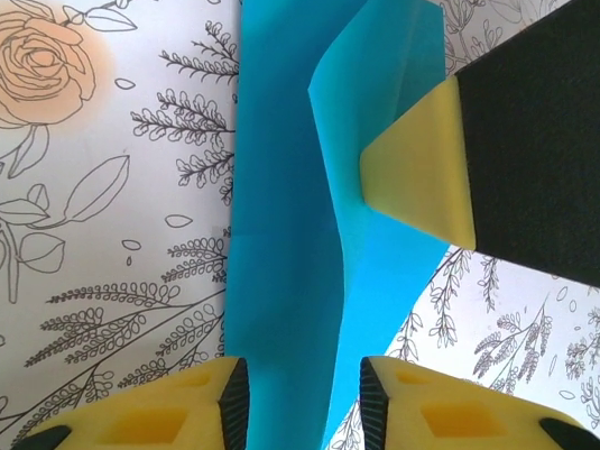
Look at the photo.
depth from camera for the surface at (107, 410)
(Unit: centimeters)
6.8 cm

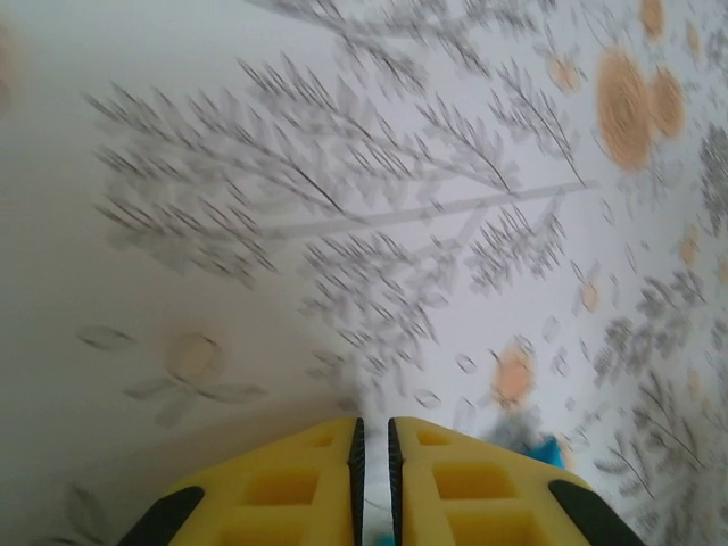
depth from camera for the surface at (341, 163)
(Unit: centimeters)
9.8 cm

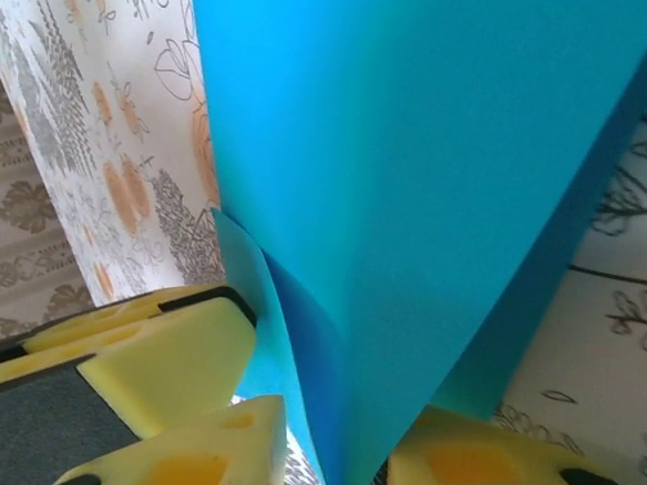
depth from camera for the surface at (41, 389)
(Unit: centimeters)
10.1 cm

